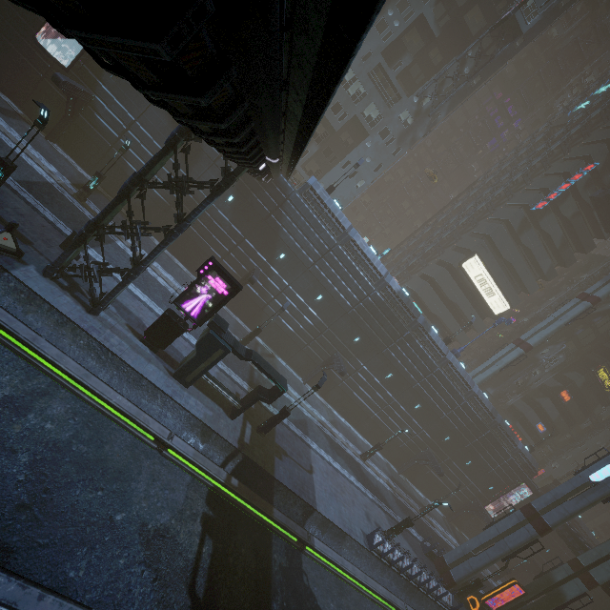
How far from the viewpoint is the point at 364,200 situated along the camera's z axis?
6344 cm

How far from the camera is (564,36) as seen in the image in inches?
2270

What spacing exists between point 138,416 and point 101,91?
24.4m

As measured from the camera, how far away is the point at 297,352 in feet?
105

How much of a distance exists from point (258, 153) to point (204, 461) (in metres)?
13.9

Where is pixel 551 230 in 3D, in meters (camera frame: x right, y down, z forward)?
(33.47, -10.17, 41.44)

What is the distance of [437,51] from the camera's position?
39.8 meters

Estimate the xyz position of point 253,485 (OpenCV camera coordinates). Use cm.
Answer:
(-291, 1013, 1711)

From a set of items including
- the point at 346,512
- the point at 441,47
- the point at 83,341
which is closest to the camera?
the point at 83,341

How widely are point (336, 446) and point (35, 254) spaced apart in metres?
26.0

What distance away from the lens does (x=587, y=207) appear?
135 ft

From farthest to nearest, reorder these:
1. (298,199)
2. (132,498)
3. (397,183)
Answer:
(397,183)
(298,199)
(132,498)

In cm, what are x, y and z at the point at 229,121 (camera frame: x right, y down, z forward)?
(-120, -291, 484)

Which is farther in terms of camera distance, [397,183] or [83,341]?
[397,183]

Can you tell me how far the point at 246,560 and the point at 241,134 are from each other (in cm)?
1710

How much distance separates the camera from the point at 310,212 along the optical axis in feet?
88.7

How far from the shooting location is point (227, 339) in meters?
16.7

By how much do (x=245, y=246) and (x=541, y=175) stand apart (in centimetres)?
4349

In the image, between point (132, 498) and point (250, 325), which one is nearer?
point (132, 498)

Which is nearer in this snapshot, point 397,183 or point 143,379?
point 143,379

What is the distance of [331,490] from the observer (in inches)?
866

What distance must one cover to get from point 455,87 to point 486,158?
3336 centimetres

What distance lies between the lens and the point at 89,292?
1587 cm
